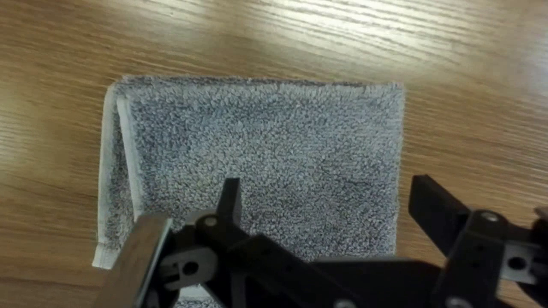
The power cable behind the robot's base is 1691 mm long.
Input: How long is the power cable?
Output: 1691 mm
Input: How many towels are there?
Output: One
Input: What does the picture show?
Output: A folded grey towel lies on a wood-grain surface, with a mostly black gripper at the bottom of the view.
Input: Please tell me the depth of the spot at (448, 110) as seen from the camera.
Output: From the lens, the spot at (448, 110) is about 8.6 in away.
